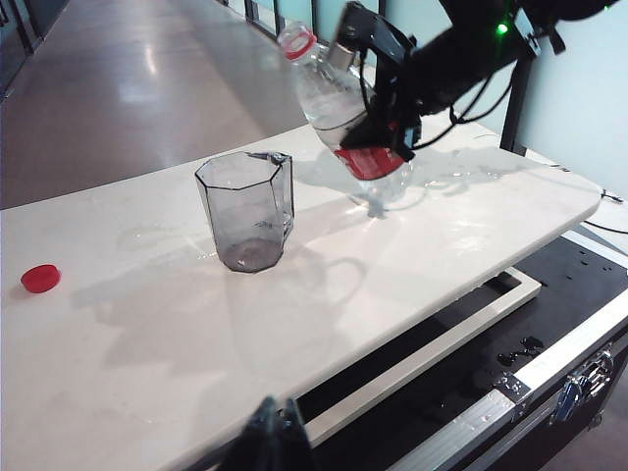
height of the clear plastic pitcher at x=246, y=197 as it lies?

The clear plastic pitcher at x=246, y=197 rises 102 millimetres from the tabletop.

